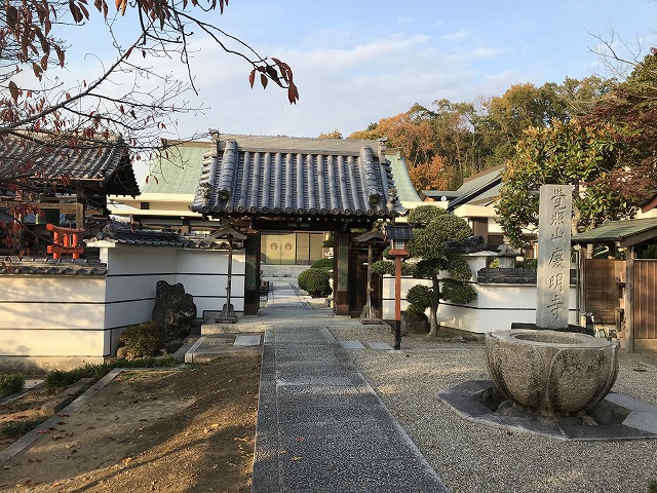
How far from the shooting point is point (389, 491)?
331 centimetres

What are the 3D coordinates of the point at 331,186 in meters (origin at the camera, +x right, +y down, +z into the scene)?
(0.07, -1.69, 13.51)

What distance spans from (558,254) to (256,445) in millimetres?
4704

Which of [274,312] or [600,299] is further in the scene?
[274,312]

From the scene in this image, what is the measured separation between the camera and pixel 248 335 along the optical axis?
1070 centimetres

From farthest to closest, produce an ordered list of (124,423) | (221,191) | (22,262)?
(221,191) > (22,262) > (124,423)

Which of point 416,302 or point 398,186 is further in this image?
point 398,186

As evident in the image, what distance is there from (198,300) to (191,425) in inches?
299

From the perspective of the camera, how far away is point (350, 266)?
13422 millimetres

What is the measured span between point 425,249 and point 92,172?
316 inches

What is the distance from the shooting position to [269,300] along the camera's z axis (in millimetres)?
18984

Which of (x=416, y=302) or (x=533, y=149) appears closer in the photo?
(x=416, y=302)

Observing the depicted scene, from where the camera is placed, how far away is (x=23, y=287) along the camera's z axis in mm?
10352

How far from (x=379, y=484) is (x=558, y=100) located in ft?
121

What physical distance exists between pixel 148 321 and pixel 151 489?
773 centimetres

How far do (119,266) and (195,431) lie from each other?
6757mm

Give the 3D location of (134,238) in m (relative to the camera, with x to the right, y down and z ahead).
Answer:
(-4.54, -0.18, 11.30)

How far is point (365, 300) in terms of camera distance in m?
13.6

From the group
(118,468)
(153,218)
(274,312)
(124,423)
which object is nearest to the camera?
(118,468)

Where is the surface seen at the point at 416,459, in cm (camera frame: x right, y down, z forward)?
(70, 170, 383)

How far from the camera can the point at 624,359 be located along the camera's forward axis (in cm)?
916

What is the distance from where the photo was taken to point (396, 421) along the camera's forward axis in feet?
15.7

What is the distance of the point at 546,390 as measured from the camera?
4785 mm
